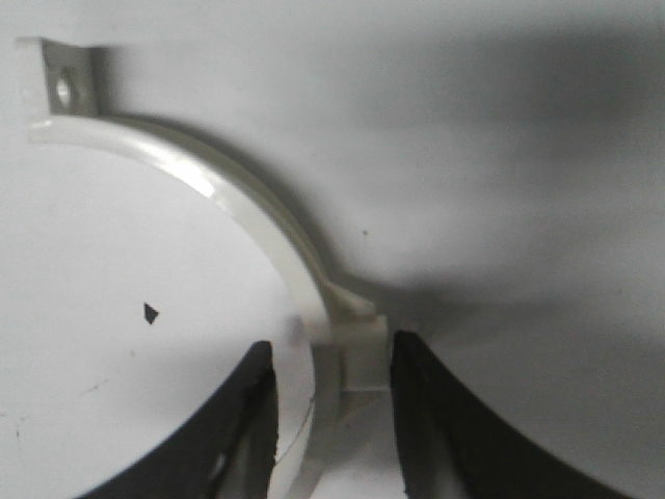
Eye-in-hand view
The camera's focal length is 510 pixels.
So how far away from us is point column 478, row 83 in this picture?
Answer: around 124 mm
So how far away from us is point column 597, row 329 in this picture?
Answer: around 136 mm
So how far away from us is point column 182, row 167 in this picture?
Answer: around 111 mm
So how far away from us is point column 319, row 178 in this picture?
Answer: around 130 mm
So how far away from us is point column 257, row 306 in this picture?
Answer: around 138 mm
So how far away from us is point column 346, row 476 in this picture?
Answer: around 147 mm
